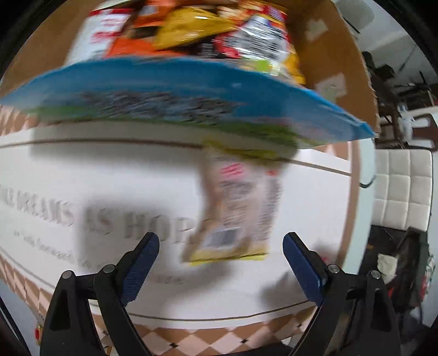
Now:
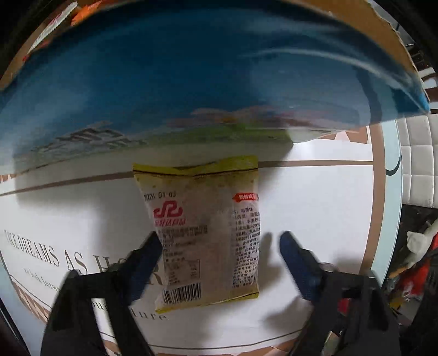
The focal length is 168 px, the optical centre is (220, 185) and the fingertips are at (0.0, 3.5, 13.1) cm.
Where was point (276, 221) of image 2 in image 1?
[283, 202]
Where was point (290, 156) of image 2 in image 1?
[295, 157]
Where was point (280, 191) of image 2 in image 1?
[287, 180]
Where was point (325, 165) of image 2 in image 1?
[318, 168]
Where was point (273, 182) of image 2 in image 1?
[284, 172]
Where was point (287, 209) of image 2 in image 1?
[290, 194]
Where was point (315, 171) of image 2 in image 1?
[311, 171]
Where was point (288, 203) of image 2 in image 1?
[292, 189]
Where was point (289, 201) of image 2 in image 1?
[292, 188]
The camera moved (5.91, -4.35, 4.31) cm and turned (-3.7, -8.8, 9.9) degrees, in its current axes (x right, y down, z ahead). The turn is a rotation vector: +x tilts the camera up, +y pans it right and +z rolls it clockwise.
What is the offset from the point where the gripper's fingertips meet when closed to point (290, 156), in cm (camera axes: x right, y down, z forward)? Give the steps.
Match in image 1: (295, 157)
Lens distortion: too large to triangulate
Estimated depth ≈ 14.5 cm
Right of the camera ≈ 6.5 cm
Down from the camera ≈ -2.6 cm
Offset = (right, down, depth) - fingertips = (6.5, -2.6, 14.5) - (0.0, 3.5, 13.1) = (6.5, -6.1, 1.4) cm
Would closing now pinch that exact spot? no
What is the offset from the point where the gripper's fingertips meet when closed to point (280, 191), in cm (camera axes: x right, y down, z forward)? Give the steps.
Match in image 1: (287, 180)
Lens distortion: small
Corrected for the turn = (287, 180) rotated by (3.7, 8.8, -9.9) degrees = (317, 154)
Shift in x = 317 - 280 = 37 px
Pixels from centre = 317 - 220 = 97 px
Depth = (focal length × move right - pixels from centre × move ahead) / shift = (168 × 5.91 - 97 × 4.31) / 37 = (992.88 - 418.07) / 37 = 574.81 / 37 = 15.5 cm
Right of the camera ≈ 5.8 cm
Down from the camera ≈ 0.6 cm
Offset = (right, down, depth) - fingertips = (5.8, 0.6, 15.5) - (0.0, 3.5, 13.1) = (5.8, -2.9, 2.4) cm
Would closing now pinch that exact spot? no
